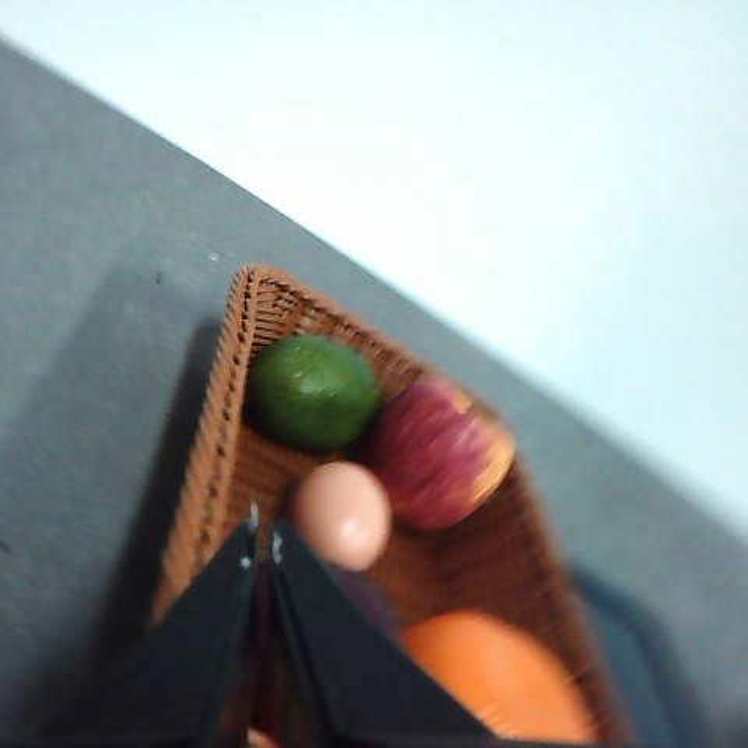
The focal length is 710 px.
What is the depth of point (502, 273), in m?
0.752
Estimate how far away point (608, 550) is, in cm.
55.7
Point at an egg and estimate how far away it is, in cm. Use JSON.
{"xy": [342, 515], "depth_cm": 30.0}
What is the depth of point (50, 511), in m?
0.270
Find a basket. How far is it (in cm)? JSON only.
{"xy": [218, 452], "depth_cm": 24.9}
